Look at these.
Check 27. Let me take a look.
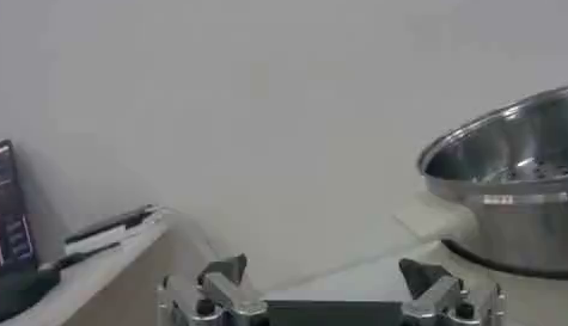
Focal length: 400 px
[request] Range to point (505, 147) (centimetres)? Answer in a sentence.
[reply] The camera depth at point (505, 147) is 45.4 cm.
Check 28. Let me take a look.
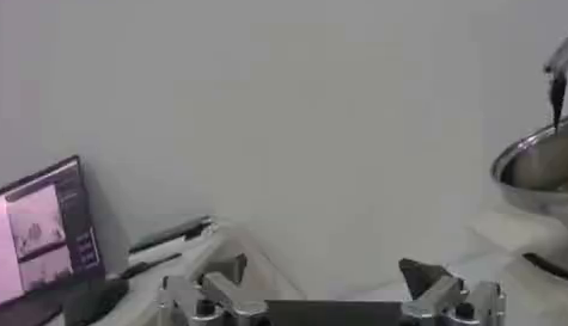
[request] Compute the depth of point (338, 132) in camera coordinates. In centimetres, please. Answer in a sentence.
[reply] The camera sees point (338, 132) at a depth of 69.2 cm.
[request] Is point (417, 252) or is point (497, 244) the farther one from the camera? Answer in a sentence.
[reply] Between point (417, 252) and point (497, 244), the object deeper in the scene is point (417, 252).
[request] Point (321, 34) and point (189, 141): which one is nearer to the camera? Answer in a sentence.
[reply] Looking at point (321, 34) and point (189, 141), what sits nearer the lens is point (321, 34).
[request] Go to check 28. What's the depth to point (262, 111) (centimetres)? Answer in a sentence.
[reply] Looking through the camera, point (262, 111) is about 71.9 cm away.
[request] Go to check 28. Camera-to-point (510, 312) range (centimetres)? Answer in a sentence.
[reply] Seen from the camera, point (510, 312) lies at a depth of 50.1 cm.
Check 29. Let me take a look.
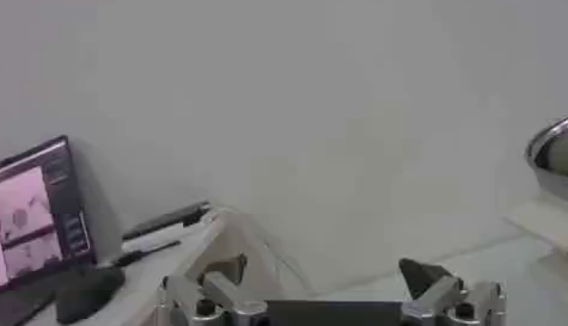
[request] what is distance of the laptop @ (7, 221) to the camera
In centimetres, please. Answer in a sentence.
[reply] Seen from the camera, the laptop @ (7, 221) lies at a depth of 78.3 cm.
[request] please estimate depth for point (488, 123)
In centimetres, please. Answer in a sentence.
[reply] From the lens, point (488, 123) is about 60.9 cm away.
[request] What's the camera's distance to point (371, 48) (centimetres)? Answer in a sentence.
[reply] The camera depth at point (371, 48) is 62.2 cm.
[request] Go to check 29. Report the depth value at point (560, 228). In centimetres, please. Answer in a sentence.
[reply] Point (560, 228) lies at roughly 27.2 cm from the camera.
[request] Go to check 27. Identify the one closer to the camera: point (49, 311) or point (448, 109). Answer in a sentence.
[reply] Between point (49, 311) and point (448, 109), the lens is nearest to point (49, 311).
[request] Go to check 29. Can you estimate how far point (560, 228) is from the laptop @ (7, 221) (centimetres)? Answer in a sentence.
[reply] The distance from the laptop @ (7, 221) to point (560, 228) is 89.4 cm.
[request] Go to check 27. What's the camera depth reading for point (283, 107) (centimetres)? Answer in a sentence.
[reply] The camera is separated from point (283, 107) by 69.2 cm.
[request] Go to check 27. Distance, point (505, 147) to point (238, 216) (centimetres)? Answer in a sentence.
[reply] In the real scene, point (505, 147) and point (238, 216) are separated by 47.4 cm, point to point.
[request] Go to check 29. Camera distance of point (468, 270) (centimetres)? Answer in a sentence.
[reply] The camera depth at point (468, 270) is 60.8 cm.
